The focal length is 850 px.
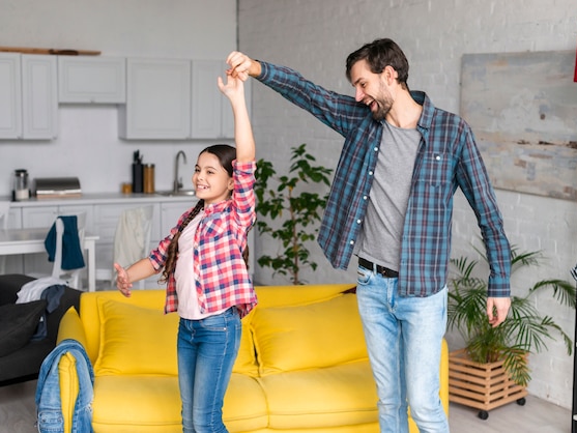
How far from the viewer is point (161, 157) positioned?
8.22 m

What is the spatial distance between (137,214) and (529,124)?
3023 mm

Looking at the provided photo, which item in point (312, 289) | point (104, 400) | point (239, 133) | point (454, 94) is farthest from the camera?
point (454, 94)

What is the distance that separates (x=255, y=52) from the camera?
8.04 metres

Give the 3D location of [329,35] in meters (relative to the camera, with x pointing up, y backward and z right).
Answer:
(1.48, -6.91, 0.34)

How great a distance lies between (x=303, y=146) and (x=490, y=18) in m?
1.81

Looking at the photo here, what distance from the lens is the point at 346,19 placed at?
263 inches

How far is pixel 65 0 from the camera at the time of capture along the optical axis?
24.7 ft

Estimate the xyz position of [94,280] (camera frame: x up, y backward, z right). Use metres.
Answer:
(-0.48, -6.45, -1.47)

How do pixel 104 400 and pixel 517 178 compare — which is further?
pixel 517 178

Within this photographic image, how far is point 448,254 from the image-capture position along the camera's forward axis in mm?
2870

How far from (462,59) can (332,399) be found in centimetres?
272

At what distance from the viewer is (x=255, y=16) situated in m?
8.04

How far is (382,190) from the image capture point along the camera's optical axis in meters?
2.84

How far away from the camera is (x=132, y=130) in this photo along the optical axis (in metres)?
7.73

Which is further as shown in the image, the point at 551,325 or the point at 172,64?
the point at 172,64

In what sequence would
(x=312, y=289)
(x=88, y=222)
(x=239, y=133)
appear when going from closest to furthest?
1. (x=239, y=133)
2. (x=312, y=289)
3. (x=88, y=222)

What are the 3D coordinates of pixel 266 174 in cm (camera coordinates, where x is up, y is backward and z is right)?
(33, -658, -17)

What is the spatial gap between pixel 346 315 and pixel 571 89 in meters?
1.79

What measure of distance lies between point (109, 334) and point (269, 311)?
2.43ft

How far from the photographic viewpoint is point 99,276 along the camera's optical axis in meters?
6.63

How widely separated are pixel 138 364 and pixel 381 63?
5.84 feet

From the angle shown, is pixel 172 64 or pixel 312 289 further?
pixel 172 64
